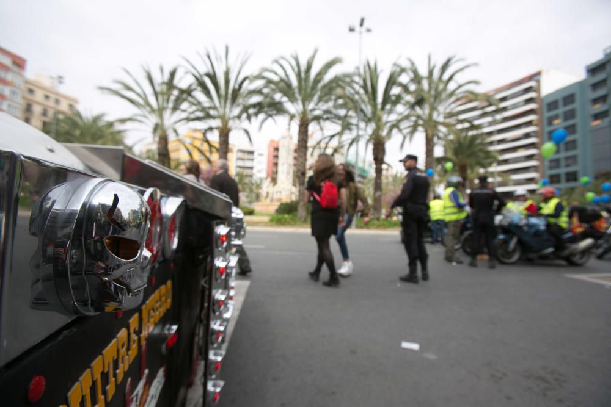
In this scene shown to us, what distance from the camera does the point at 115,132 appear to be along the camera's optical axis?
1647 cm

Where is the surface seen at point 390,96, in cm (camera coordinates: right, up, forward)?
(423, 535, 1716)

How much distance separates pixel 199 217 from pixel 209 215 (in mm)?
58

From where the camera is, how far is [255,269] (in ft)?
17.7

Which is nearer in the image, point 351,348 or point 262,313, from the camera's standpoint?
point 351,348

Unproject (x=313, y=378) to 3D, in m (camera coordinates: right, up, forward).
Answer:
(0.05, -1.12, 2.18)

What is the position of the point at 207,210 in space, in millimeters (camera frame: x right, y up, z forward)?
(-405, -30, 1418)

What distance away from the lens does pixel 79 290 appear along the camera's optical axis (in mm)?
518

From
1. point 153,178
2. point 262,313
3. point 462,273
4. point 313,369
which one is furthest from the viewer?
point 462,273

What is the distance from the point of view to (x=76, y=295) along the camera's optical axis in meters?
0.52

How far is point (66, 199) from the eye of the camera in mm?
522

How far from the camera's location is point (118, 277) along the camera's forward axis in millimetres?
555

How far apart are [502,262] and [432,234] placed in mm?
3500

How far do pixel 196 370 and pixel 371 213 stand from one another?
18955 millimetres

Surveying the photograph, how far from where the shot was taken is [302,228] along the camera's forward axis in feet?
51.7

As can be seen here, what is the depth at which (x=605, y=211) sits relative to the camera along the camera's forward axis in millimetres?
10297

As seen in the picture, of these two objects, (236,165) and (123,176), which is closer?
(123,176)

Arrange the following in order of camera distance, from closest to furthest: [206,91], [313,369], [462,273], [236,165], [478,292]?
[313,369], [478,292], [462,273], [206,91], [236,165]

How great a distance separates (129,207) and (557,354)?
322 cm

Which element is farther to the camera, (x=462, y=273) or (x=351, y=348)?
(x=462, y=273)

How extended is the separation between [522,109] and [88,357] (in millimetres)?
93806

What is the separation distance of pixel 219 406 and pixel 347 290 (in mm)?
2585

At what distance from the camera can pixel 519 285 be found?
4.84 metres
